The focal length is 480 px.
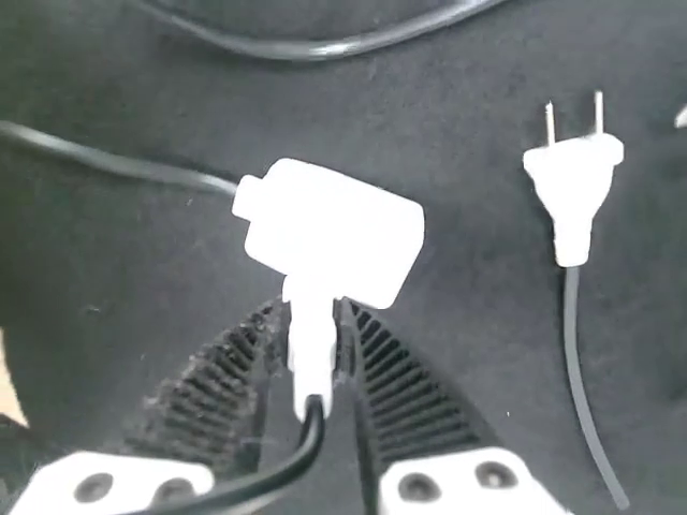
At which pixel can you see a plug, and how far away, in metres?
(310, 358), 0.120 metres

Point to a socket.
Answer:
[332,237]

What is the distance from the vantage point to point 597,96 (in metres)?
0.14

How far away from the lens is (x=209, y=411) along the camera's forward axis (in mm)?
92

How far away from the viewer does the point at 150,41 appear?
0.14 meters

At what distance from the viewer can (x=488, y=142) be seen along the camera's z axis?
15.3 centimetres

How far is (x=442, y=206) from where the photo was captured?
0.541 ft

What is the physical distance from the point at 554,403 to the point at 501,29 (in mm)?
151

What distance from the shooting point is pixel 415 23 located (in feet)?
0.45

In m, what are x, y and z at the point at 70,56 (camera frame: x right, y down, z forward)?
(-0.084, -0.060, 0.145)

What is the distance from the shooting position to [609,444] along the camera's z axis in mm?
217

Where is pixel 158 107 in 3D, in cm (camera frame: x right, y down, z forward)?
(-6.0, -4.7, 15.1)

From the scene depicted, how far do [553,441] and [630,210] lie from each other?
11.2 cm

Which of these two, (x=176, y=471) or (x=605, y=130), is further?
(x=605, y=130)

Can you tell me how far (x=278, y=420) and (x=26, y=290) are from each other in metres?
0.11

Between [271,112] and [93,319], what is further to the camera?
[93,319]

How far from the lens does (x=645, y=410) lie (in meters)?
0.21

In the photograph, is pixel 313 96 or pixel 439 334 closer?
pixel 313 96

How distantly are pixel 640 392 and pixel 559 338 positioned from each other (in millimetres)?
47
